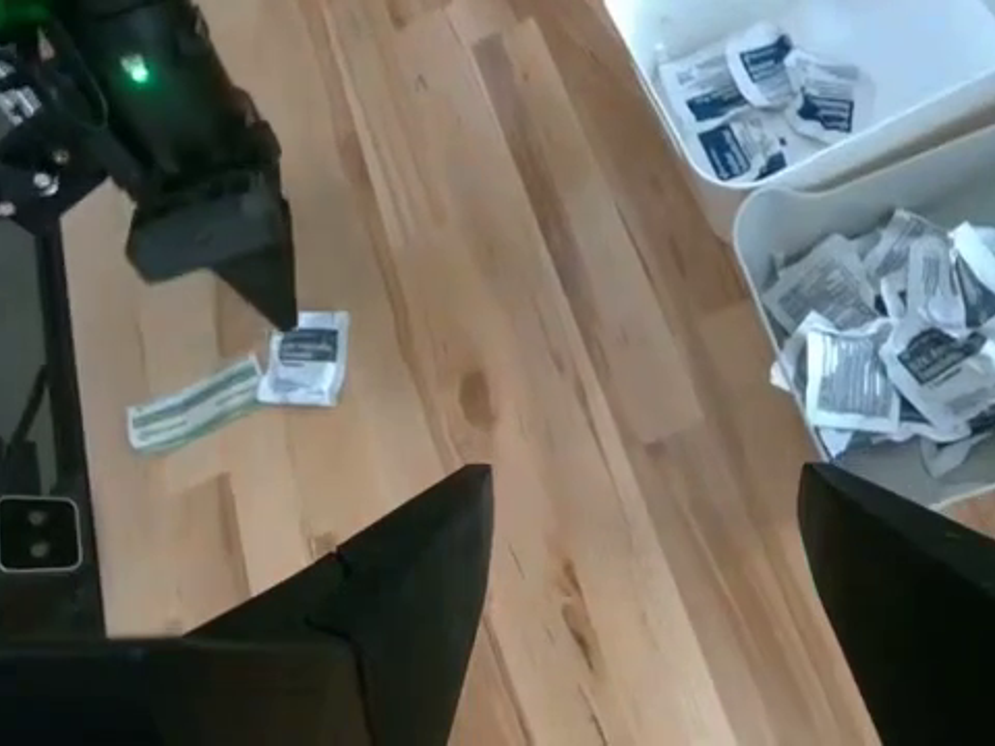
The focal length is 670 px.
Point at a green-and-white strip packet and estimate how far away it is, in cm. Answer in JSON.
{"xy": [173, 421], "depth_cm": 40.1}
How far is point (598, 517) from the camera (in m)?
0.332
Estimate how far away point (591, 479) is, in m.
0.337
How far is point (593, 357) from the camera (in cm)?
35.3
